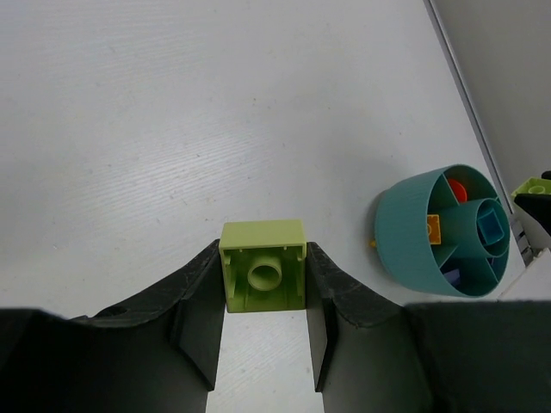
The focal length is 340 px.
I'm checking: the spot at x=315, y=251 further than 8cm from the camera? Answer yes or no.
Yes
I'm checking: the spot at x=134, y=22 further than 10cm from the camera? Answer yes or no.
Yes
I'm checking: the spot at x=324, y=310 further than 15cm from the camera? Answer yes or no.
No
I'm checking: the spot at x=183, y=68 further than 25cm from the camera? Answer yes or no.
Yes
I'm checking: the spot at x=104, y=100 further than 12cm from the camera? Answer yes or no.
Yes
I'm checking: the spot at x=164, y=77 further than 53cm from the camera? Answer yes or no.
No
